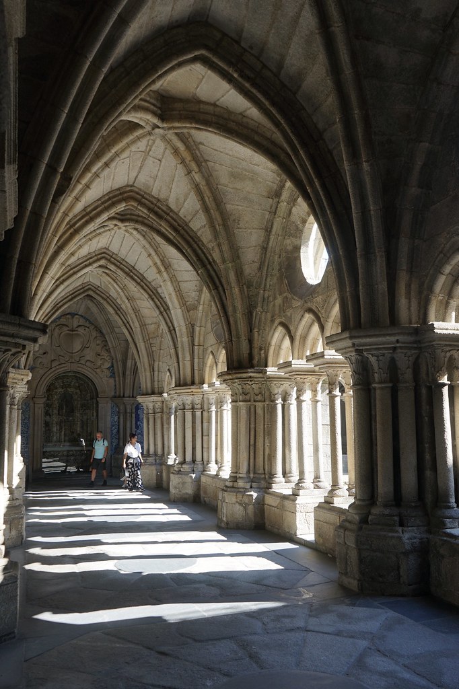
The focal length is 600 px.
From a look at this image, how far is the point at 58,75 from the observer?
4188mm

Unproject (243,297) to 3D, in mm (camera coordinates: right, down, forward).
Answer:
(200, -645, 8242)

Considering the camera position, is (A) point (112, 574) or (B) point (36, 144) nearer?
(B) point (36, 144)

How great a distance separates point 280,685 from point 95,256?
9.34 metres

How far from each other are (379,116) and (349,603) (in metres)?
3.81

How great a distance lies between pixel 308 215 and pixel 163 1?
3301mm

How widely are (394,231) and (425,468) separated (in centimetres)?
197

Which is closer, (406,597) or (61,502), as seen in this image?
(406,597)

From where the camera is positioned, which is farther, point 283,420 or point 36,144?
point 283,420

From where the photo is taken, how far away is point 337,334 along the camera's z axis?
5.14 m

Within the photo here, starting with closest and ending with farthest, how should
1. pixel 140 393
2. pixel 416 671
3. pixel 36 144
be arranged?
1. pixel 416 671
2. pixel 36 144
3. pixel 140 393

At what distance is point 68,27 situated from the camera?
4.16 metres

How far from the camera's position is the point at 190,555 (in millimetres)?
6109

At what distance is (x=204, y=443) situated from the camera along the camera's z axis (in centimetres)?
1098

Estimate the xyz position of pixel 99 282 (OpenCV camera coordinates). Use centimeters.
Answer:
(-304, -145, 1395)

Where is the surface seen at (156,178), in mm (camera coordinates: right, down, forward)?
(-997, -2264, 8156)

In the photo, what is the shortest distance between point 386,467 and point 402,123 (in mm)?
2821

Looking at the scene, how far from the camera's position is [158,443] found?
13.7 meters

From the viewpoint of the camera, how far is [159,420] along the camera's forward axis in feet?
44.5

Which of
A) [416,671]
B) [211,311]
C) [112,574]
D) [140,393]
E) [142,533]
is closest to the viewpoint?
[416,671]

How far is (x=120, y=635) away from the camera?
146 inches

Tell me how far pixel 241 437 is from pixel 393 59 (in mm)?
4977

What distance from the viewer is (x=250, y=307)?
827cm
